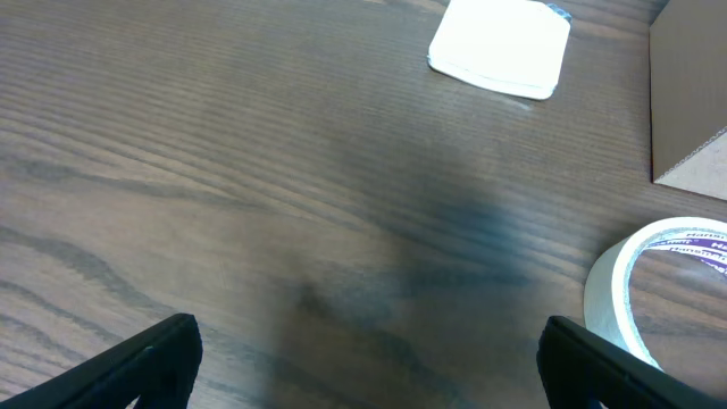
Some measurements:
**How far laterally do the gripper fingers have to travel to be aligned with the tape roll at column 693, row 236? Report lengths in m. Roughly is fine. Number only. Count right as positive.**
0.15

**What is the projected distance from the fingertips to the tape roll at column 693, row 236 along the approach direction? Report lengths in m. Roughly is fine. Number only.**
0.08

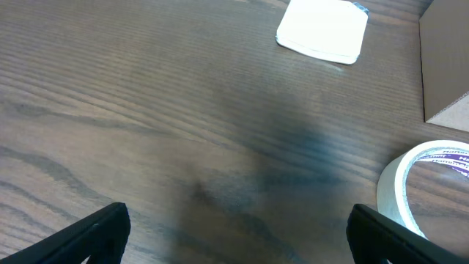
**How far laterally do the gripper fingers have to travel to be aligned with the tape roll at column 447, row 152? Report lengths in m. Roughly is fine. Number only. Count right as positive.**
0.15

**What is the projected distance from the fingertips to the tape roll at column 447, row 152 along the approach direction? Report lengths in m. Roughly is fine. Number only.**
0.08

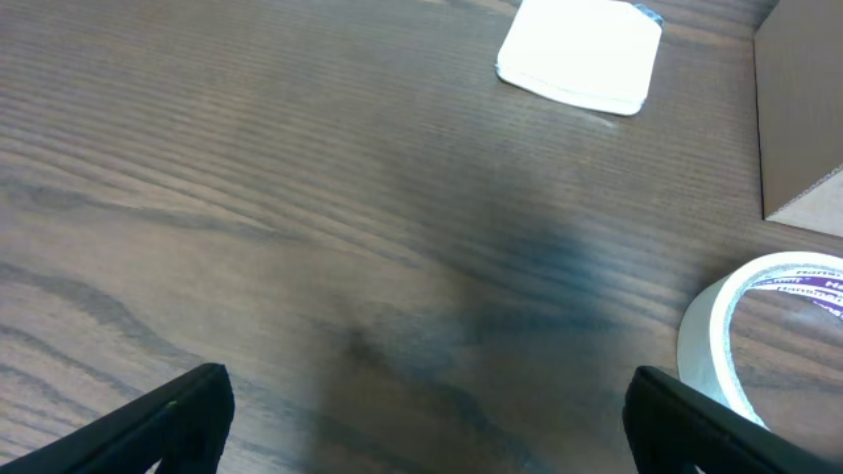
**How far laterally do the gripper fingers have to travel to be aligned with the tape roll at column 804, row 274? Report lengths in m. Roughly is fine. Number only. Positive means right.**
0.15

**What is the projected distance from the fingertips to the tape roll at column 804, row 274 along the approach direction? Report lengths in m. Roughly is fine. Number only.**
0.08

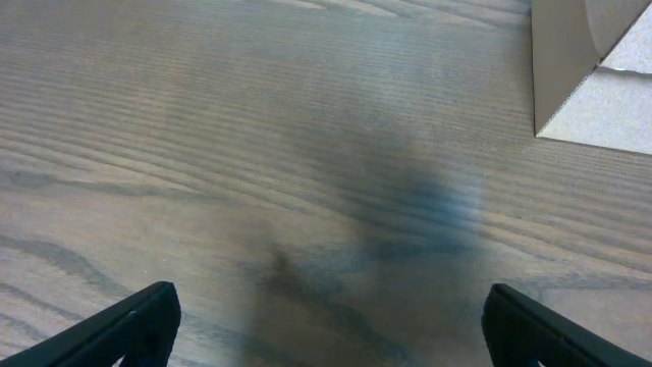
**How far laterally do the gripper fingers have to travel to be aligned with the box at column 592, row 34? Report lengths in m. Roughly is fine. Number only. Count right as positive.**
0.13

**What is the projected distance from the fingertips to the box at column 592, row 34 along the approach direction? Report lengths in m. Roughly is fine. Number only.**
0.11

